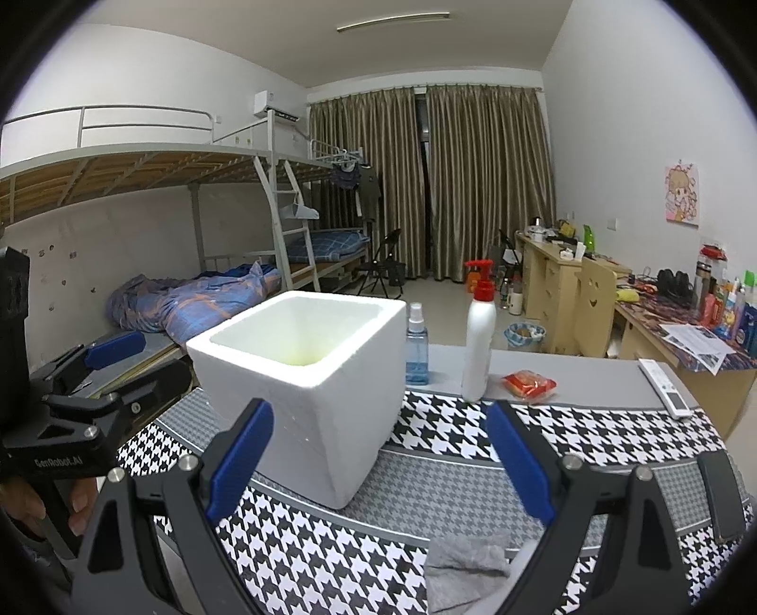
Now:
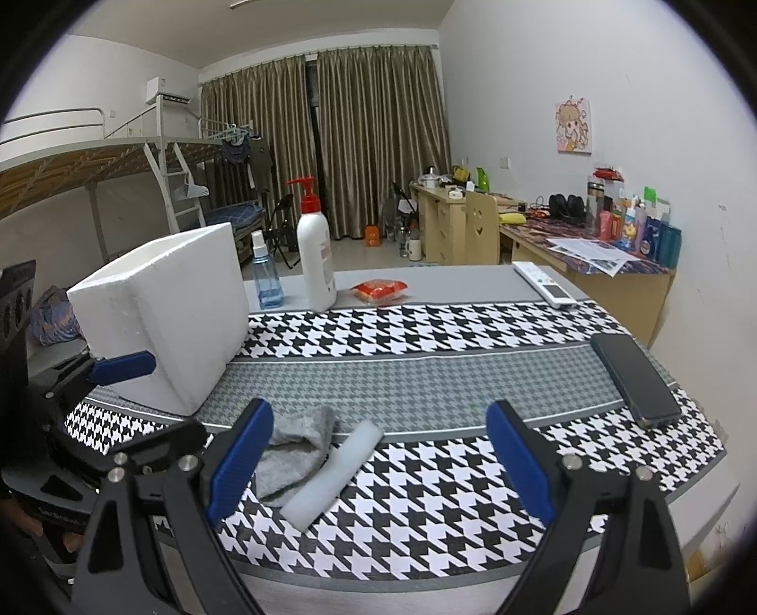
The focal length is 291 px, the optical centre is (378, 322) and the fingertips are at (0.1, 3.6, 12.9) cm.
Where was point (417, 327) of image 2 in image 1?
[566, 434]
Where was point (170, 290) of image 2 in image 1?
[350, 394]
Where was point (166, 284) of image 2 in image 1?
[348, 388]
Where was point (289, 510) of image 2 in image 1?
out of view
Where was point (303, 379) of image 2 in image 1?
[465, 485]
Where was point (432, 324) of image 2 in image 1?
[579, 432]
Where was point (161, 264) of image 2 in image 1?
[347, 366]
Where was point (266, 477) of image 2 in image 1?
[440, 593]
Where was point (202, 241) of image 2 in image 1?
[382, 332]
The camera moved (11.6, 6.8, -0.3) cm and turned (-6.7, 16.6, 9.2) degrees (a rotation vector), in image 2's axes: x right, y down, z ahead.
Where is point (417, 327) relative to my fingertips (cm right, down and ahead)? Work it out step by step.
Match in image 1: (566, 434)
Lens distortion: too large to triangulate
Depth by eye ≈ 37.9 cm
Right of the camera = (x − centre x) × depth / focal length = (417 − 378) × 37.9 / 291 = 5.1 cm
Down from the camera = (y − centre y) × depth / focal length = (327 − 322) × 37.9 / 291 = 0.7 cm
Offset = (right, down, depth) − fingertips = (5.1, 0.7, 37.9) − (0.1, 3.6, 12.9) = (5.0, -2.9, 25.0) cm
Between the fingers? no
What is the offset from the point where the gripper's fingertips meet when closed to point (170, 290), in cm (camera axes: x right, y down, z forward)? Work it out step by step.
Match in image 1: (350, 394)
Lens distortion: too large to triangulate
Depth by eye ≈ 21.7 cm
Right of the camera ≈ -19.3 cm
Down from the camera ≈ -3.0 cm
Offset = (right, down, depth) − fingertips = (-19.3, -3.0, 21.7) − (0.1, 3.6, 12.9) = (-19.4, -6.6, 8.8) cm
Between the fingers? no
